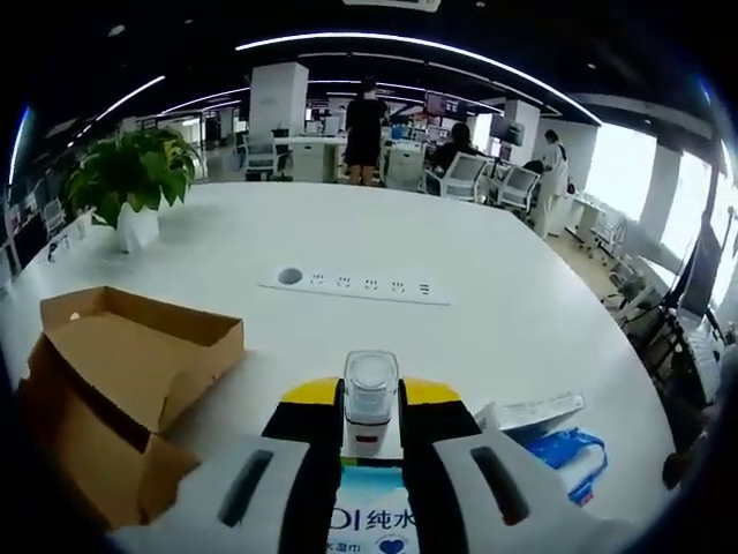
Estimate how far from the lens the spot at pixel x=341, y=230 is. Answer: 52 centimetres
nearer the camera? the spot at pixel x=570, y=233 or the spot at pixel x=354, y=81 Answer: the spot at pixel x=570, y=233
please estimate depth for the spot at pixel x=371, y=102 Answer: 197 centimetres
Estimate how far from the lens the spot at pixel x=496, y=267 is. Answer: 46 centimetres
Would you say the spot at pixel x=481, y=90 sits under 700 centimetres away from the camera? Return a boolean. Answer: true
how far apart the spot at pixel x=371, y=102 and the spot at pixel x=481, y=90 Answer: 434 centimetres
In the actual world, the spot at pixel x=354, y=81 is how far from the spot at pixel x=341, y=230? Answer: 627 centimetres
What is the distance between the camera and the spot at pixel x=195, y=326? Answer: 22 centimetres
